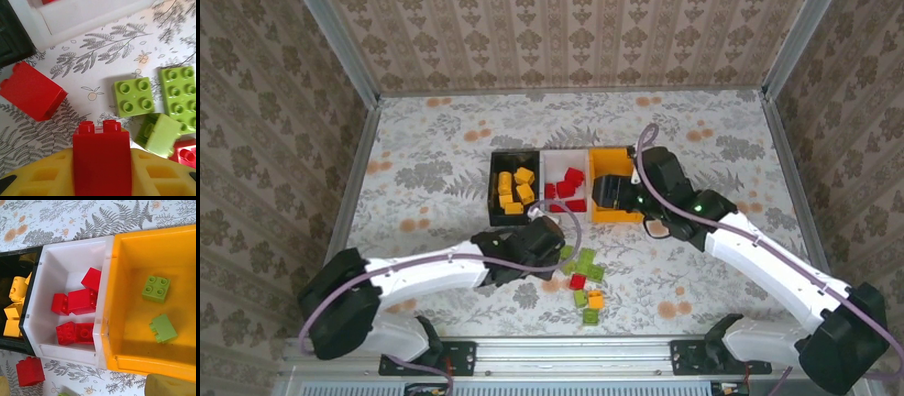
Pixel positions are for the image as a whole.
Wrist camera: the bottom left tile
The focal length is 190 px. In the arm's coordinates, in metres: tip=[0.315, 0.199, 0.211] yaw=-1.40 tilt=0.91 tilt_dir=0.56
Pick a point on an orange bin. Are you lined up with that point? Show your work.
Orange bin: at (158, 367)
Going straight down, the gripper lands at: (137, 385)
Offset right in the picture ~ 0.033 m
Offset up in the picture ~ 0.019 m
Picture right, in the arm's axes = (cos(yaw), sin(yaw)) = (cos(-1.40), sin(-1.40)) = (0.170, -0.985)
Picture up, in the arm's axes = (-sin(yaw), cos(yaw)) = (0.985, 0.170)
Move = offset right * picture right + offset up * picture up = 0.033 * (0.170, -0.985) + 0.019 * (0.985, 0.170) = (0.024, -0.029) m
New position = tip + move = (0.315, 0.199) + (0.024, -0.029) = (0.339, 0.170) m
Distance to move = sqrt(0.024**2 + (-0.029)**2) = 0.038 m
Lined up (within 0.02 m)? 0.038 >= 0.02, so no
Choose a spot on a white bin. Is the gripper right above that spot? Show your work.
White bin: at (64, 254)
Going straight down, the gripper lands at: (137, 385)
Offset right in the picture ~ -0.076 m
Offset up in the picture ~ 0.201 m
Picture right, in the arm's axes = (cos(yaw), sin(yaw)) = (cos(-1.40), sin(-1.40)) = (0.170, -0.985)
Picture up, in the arm's axes = (-sin(yaw), cos(yaw)) = (0.985, 0.170)
Move = offset right * picture right + offset up * picture up = -0.076 * (0.170, -0.985) + 0.201 * (0.985, 0.170) = (0.185, 0.109) m
New position = tip + move = (0.315, 0.199) + (0.185, 0.109) = (0.500, 0.308) m
Distance to move = sqrt(0.185**2 + 0.109**2) = 0.215 m
Lined up (within 0.02 m)? 0.215 >= 0.02, so no
